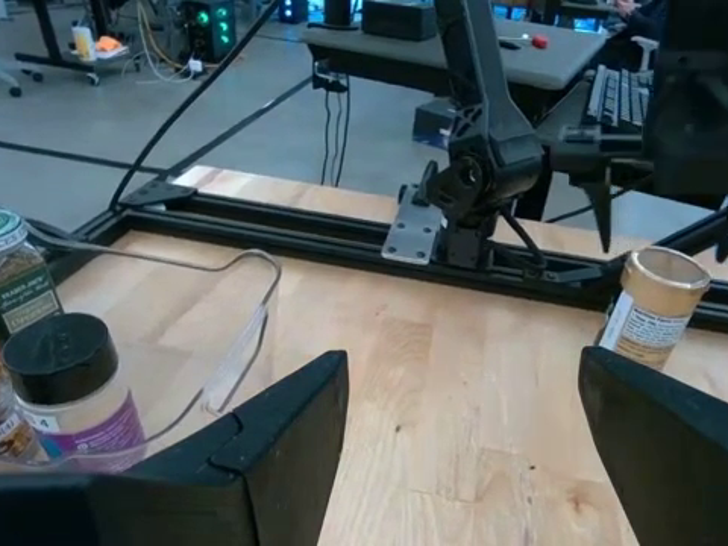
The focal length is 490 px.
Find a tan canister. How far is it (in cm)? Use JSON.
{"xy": [665, 279], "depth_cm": 35.8}
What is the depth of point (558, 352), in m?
0.44
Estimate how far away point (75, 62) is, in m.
3.45
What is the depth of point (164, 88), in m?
3.60
